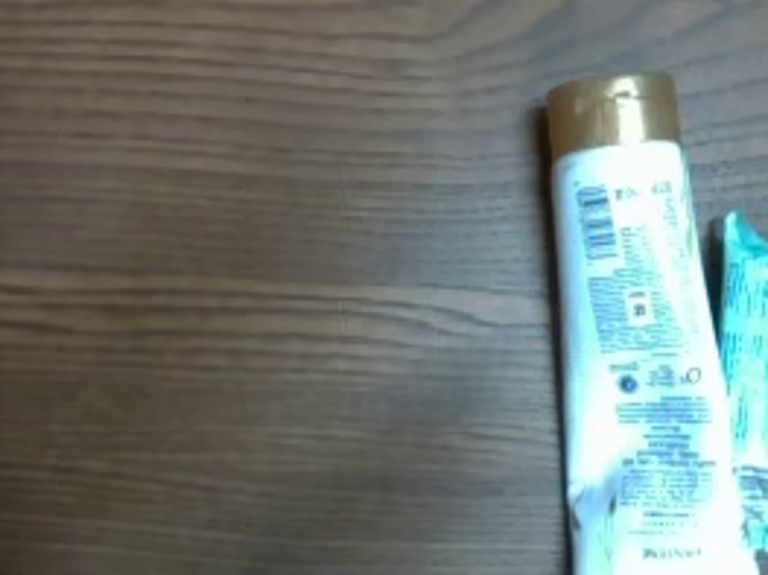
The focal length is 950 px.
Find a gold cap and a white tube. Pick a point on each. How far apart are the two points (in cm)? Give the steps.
Gold cap: at (620, 109), depth ≈ 33.1 cm
White tube: at (664, 573), depth ≈ 33.9 cm
Offset in the image plane ≈ 16.5 cm
Depth offset = 33.9 − 33.1 = 0.8 cm
Total distance = √(offset in the image plane² + depth offset²) = √(16.5² + 0.8²) = 16.5 cm
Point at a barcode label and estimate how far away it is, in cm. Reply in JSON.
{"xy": [594, 199], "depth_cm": 33.2}
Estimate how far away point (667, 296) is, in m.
0.332
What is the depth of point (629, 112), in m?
0.331
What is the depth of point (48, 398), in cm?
34.7
